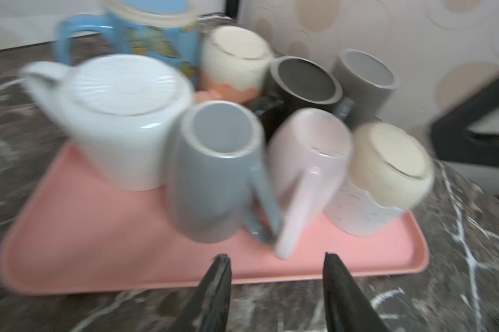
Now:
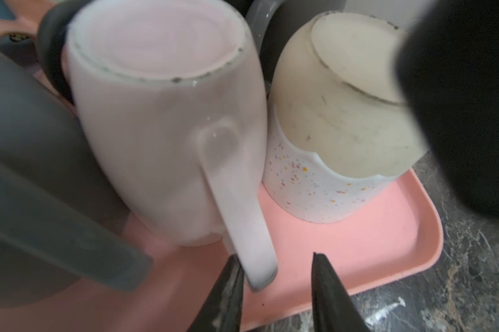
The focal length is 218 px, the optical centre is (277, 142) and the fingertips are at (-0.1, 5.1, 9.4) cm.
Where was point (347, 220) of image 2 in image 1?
[369, 236]
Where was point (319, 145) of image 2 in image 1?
[371, 187]
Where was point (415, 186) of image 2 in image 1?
[412, 224]
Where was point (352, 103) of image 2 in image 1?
[390, 172]
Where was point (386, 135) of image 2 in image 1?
[403, 189]
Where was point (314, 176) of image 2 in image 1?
[363, 203]
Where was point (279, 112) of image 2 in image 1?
[349, 168]
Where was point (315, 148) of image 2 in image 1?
[368, 188]
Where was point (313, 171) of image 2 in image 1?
[363, 200]
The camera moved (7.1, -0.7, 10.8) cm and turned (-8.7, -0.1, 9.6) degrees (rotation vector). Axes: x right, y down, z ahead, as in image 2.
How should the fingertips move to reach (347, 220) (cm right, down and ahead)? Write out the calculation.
Same point in image 1: (369, 236)
Lens distortion: small, but non-square pixels can throw off triangulation
Depth by eye ≈ 15.4 cm
Right of the camera ≈ 4.9 cm
Down from the camera ≈ 5.1 cm
From the fingertips = (right, down, depth) - fingertips = (4.9, 5.1, 15.4) - (-0.1, 5.1, 9.4) = (5.0, 0.0, 6.0) cm
Between the fingers? no
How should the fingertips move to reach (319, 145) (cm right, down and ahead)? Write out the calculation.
Same point in image 1: (371, 187)
Lens distortion: small
With the camera's turn undone = (371, 187) rotated by (8.7, 0.1, -9.6) degrees = (373, 137)
Disparity in x = 373 - 319 = 54 px
Pixels from centre = 373 - 277 = 96 px
Depth = (focal length · move right - pixels from centre · move ahead) / disparity = (218 · 7.1 - 96 · 10.8) / 54 = (1547.8 - 1036.8) / 54 = 511 / 54 = 9.5 cm
Right of the camera = (x - centre x) · depth / focal length = (319 - 277) · 9.5 / 218 = 1.8 cm
Down from the camera = (y - centre y) · depth / focal length = (145 - 142) · 9.5 / 218 = 0.1 cm
From the fingertips = (right, down, depth) - fingertips = (1.8, 0.1, 9.5) - (-0.1, 5.1, 9.4) = (1.9, -5.0, 0.1) cm
Between the fingers? no
